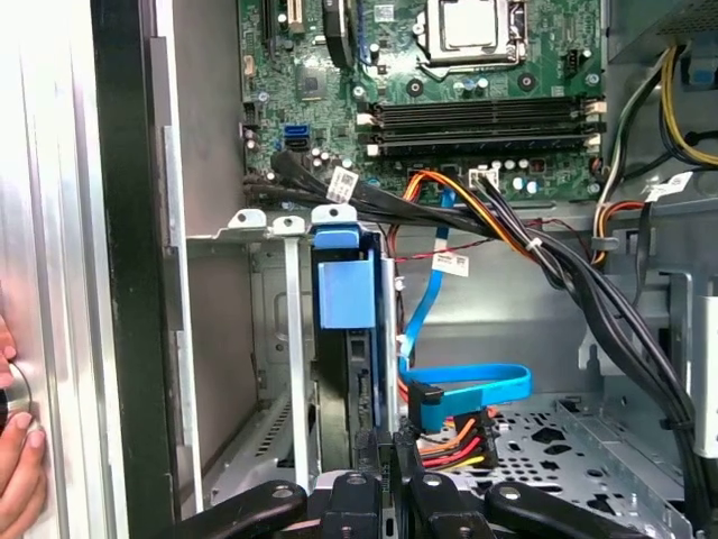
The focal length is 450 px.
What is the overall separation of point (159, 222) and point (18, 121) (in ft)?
0.913

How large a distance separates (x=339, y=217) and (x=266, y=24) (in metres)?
0.200

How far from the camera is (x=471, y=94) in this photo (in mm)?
298

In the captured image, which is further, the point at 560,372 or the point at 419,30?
the point at 560,372

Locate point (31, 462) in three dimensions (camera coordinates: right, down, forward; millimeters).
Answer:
(-255, 146, 344)

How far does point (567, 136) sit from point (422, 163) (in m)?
0.090

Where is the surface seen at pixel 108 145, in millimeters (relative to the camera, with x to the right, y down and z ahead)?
(-88, -46, 156)

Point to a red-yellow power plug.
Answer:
(456, 439)

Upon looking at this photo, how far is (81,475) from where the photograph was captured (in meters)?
0.357

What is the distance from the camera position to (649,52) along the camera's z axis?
0.935 feet

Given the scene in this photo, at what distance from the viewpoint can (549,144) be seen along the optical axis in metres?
0.282

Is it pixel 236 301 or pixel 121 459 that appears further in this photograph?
pixel 236 301

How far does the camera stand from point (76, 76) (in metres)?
0.334

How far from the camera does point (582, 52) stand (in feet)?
0.950

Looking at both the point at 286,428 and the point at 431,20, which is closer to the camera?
the point at 286,428

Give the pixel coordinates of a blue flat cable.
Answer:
[472, 387]

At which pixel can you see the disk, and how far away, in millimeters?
(343,336), 178 millimeters

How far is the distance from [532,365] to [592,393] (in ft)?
0.156

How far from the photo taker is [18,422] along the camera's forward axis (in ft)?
1.116

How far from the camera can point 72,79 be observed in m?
0.335
